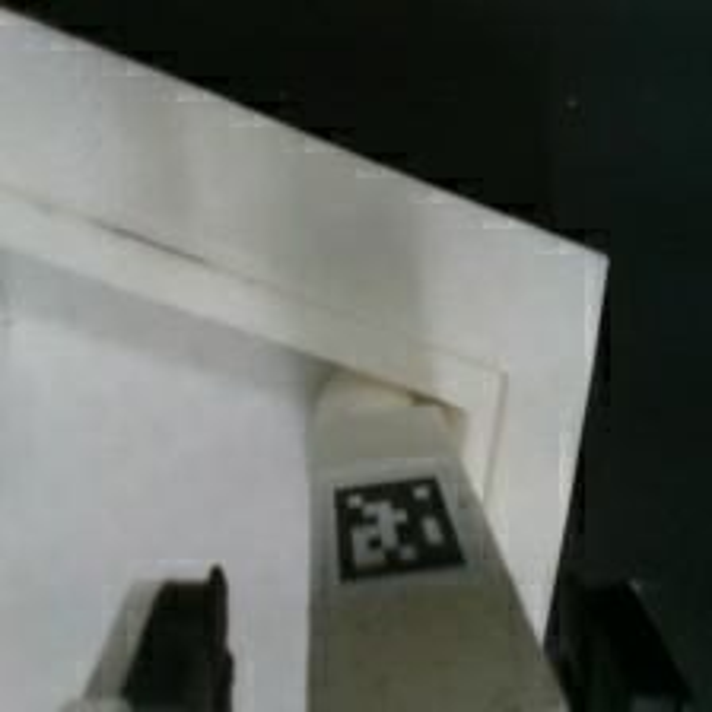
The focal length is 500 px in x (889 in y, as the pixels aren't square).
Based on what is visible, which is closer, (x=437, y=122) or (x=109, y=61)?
(x=109, y=61)

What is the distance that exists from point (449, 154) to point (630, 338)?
6.5 cm

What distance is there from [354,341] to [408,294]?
0.046 ft

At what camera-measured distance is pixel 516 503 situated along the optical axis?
0.406 ft

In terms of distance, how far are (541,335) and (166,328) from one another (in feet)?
0.317

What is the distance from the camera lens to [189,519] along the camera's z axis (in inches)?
5.64

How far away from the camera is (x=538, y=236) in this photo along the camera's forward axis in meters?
0.117

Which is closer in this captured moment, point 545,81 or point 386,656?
point 386,656

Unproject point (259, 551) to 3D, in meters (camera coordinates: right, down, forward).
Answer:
(-0.030, 0.033, 0.146)

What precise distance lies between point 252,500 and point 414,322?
59mm

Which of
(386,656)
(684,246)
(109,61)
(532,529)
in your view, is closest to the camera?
(386,656)

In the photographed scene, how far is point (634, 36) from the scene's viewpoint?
0.462 ft

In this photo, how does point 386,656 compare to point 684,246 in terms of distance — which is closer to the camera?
point 386,656

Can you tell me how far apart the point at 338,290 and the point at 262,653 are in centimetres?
7.4

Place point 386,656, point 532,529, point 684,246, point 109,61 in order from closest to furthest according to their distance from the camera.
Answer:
1. point 386,656
2. point 109,61
3. point 532,529
4. point 684,246

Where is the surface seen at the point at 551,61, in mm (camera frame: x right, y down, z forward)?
(53, -45, 140)

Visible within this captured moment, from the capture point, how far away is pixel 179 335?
136 mm

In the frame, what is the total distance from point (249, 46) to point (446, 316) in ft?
0.214

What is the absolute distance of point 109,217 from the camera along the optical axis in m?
0.107

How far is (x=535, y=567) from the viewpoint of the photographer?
12.6cm

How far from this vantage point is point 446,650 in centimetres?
6.2

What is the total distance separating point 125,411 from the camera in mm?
138

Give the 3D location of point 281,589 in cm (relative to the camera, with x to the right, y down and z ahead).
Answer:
(-2.4, 4.0, 14.9)
